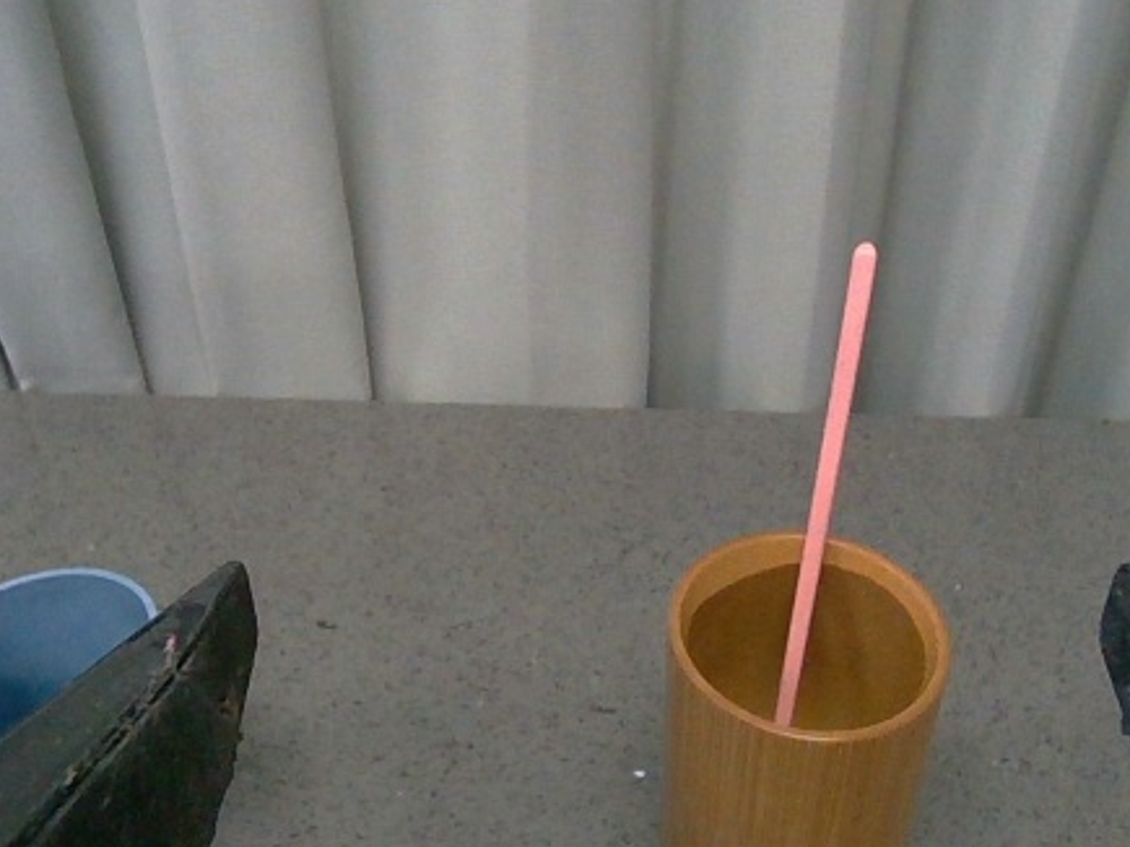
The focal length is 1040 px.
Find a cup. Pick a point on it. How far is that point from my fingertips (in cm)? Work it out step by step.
Where the fingertips would meet: pixel (654, 591), depth ≈ 10.0 cm
Cup: pixel (788, 819), depth ≈ 28.7 cm
Forward = object depth - fingertip depth = 28.7 - 10.0 = 18.7 cm
Right of the fingertips ≈ 5.2 cm
Down from the fingertips ≈ 10.6 cm
Total distance = √(forward² + right² + down²) = √(18.7² + 5.2² + 10.6²) = 22.1 cm
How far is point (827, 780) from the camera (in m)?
0.28
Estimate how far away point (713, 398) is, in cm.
66.4
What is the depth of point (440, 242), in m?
0.59
